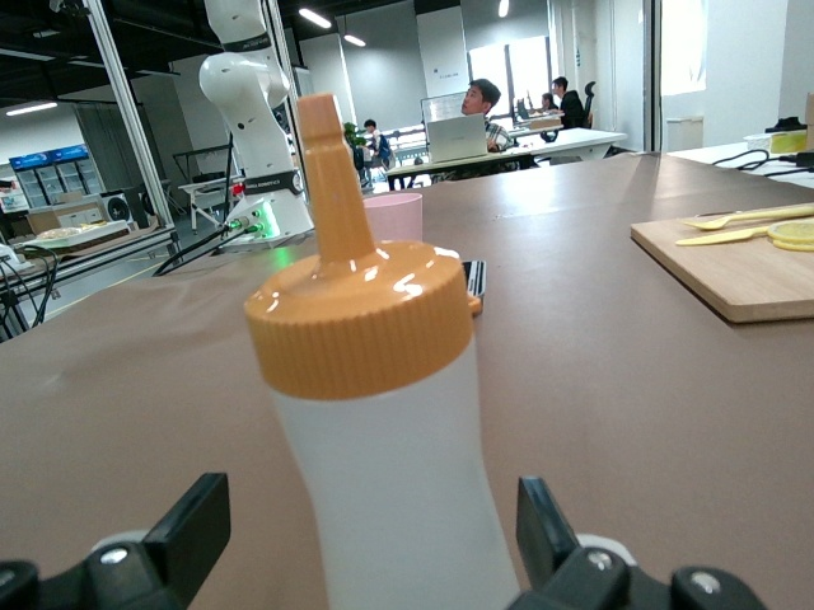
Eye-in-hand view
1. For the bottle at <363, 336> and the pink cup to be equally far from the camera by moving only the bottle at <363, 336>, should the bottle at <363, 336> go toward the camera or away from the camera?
away from the camera
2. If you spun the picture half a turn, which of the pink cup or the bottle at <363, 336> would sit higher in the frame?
the bottle
